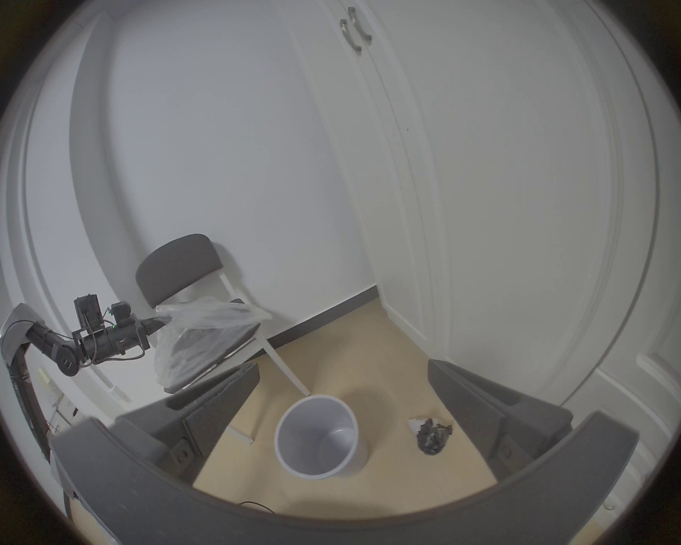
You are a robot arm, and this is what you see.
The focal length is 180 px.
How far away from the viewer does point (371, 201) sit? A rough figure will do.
562 millimetres.
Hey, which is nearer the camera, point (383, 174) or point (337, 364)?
Point (383, 174).
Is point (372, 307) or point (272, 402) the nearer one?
Point (272, 402).
